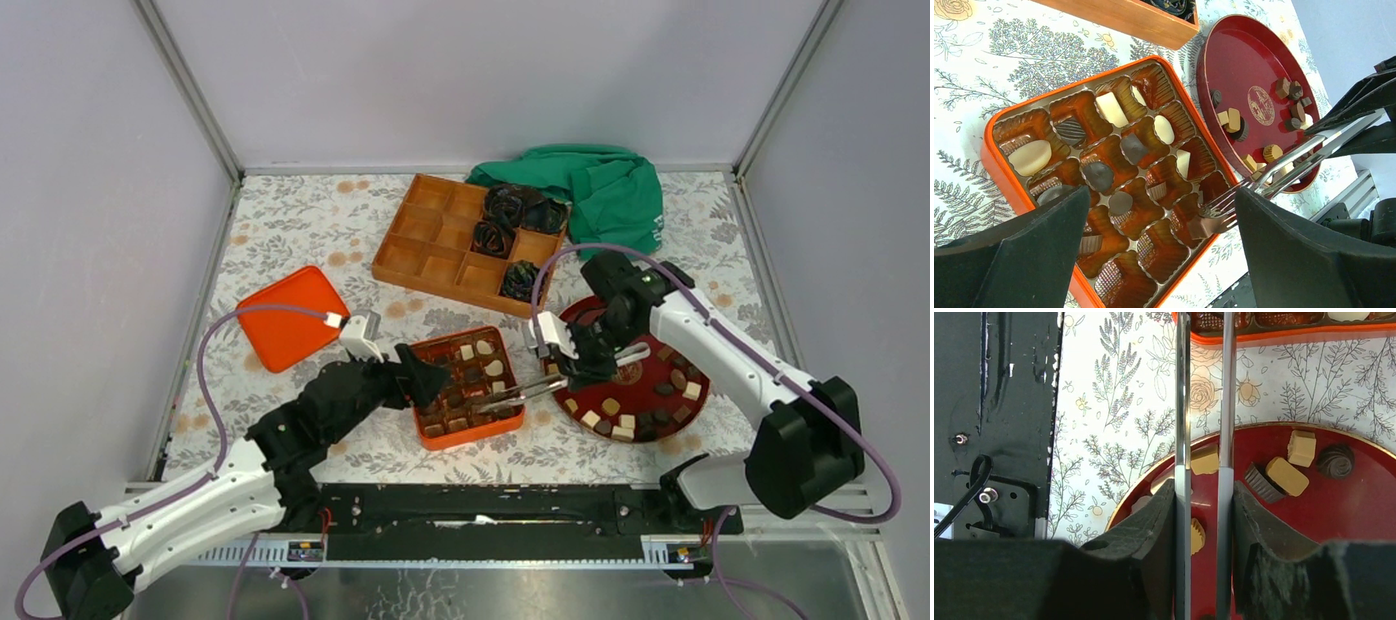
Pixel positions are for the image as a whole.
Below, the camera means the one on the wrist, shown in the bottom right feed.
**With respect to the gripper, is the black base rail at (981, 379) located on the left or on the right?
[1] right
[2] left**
2

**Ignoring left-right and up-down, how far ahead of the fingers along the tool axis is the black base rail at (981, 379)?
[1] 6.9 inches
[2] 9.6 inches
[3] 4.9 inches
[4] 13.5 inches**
3

